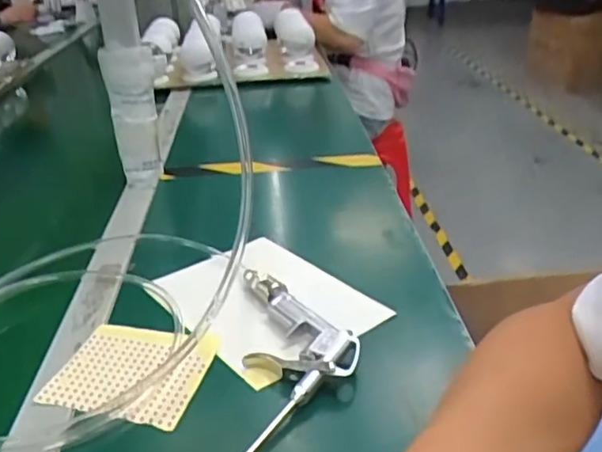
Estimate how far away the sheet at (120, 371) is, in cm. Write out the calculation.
Endpoints: (34, 401), (217, 339)
Actual size ≈ 15.0 cm
Apparent size = √((217 - 34)² + (401 - 339)²) = 193 px
Focal length ≈ 610 px
Depth = focal length · actual size / apparent size = 610 · 15.0 / 193 = 47.4 cm
